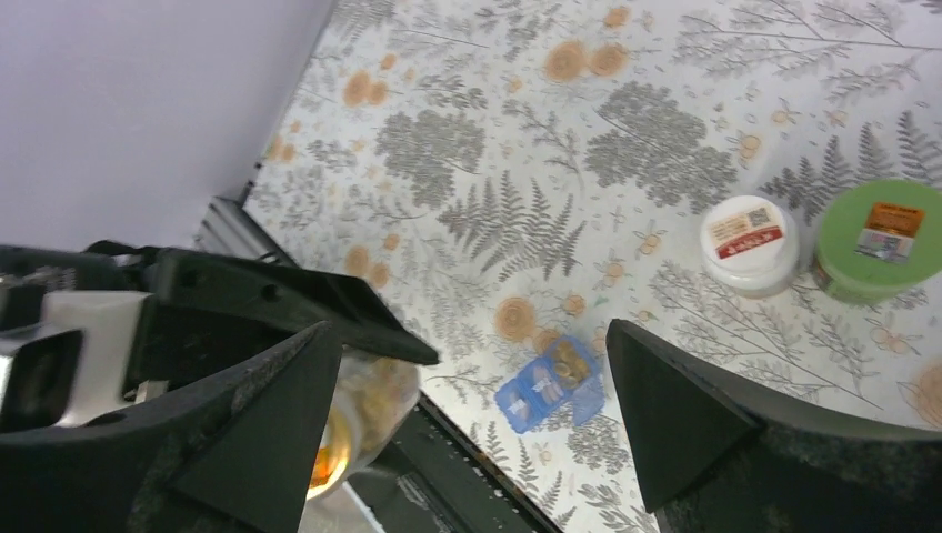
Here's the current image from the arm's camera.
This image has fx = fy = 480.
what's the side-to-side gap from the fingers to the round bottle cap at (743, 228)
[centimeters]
13.6 centimeters right to line up with the round bottle cap at (743, 228).
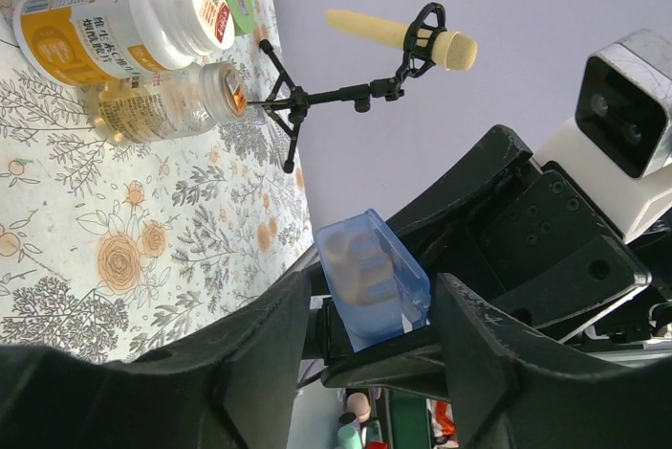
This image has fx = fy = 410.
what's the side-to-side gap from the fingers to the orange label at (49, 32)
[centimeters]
17.8 centimeters left to line up with the orange label at (49, 32).
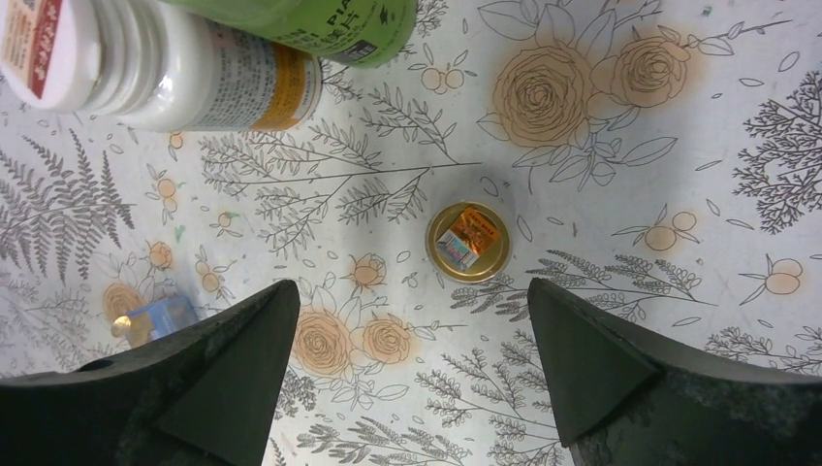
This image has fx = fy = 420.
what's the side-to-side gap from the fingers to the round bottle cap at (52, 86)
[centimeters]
9.4 centimeters left to line up with the round bottle cap at (52, 86).
